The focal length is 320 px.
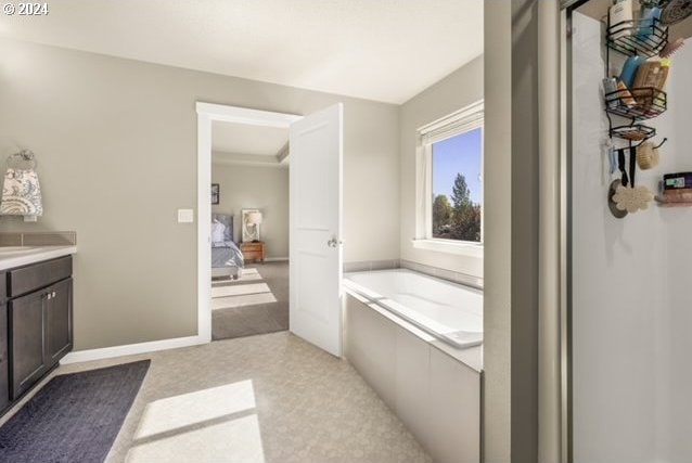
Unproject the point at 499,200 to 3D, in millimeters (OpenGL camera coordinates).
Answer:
(509, 104, -1053)

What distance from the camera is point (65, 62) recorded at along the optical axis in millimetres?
2410

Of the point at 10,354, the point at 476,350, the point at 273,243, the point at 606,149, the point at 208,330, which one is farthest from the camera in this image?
the point at 273,243

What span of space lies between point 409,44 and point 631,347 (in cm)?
224

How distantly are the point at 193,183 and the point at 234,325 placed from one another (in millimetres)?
1463

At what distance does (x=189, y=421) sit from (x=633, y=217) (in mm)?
2191

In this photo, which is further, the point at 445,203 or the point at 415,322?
the point at 445,203

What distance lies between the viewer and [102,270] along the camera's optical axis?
2532mm

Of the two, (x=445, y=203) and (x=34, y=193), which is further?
(x=445, y=203)

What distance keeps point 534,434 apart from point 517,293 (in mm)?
439

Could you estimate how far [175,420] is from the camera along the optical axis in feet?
5.68

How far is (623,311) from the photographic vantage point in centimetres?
100

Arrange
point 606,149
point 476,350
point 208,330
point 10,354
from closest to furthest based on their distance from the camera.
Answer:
point 606,149, point 476,350, point 10,354, point 208,330

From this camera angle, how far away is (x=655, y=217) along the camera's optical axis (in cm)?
104

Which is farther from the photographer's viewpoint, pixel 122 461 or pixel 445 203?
pixel 445 203

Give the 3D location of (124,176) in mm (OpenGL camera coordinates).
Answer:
(-1797, 448, -2570)

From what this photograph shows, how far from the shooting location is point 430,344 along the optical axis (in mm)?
1488

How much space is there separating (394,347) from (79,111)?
2.90 metres

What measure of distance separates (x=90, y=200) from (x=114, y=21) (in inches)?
51.1

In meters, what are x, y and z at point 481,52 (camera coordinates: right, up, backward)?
(1.04, 1.38, -2.44)

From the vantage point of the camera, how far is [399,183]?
3.54 m

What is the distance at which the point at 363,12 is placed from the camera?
6.47 feet

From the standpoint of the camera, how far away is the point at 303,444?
5.08 feet
